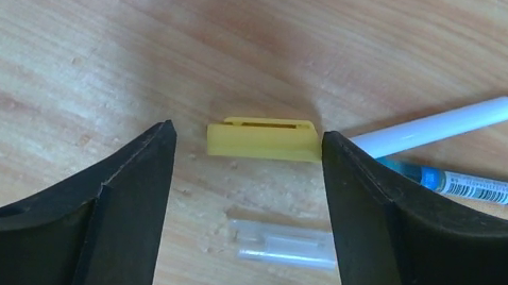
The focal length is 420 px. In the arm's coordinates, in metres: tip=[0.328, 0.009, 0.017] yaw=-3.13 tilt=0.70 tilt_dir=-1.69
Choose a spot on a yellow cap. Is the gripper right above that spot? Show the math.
Yellow cap: at (261, 139)
Going straight down, the gripper lands at: (245, 135)
Error right in the image ≈ 0.005 m
Error up in the image ≈ -0.001 m
Image right, in the arm's axes = (cos(yaw), sin(yaw)) = (cos(-3.13), sin(-3.13)) = (-1.000, -0.012)
Image up, in the arm's axes = (-sin(yaw), cos(yaw)) = (0.012, -1.000)
Move = error right * image right + error up * image up = 0.005 * (-1.000, -0.012) + (-0.001) * (0.012, -1.000) = (-0.005, 0.001) m
Target = tip + move = (0.328, 0.009) + (-0.005, 0.001) = (0.323, 0.010) m
Distance to move = sqrt((-0.005)^2 + 0.001^2) = 0.005 m
Lined up (within 0.02 m)? 0.005 < 0.02, so yes
